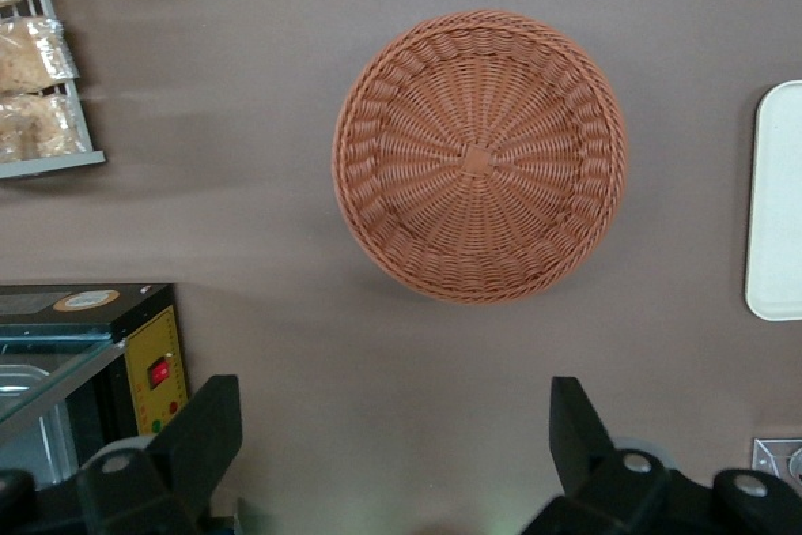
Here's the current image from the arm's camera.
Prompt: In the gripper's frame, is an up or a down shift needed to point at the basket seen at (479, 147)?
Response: Up.

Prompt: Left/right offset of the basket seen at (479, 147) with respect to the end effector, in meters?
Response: 0.06 m right.

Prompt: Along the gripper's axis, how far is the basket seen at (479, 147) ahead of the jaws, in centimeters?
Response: 41 cm.

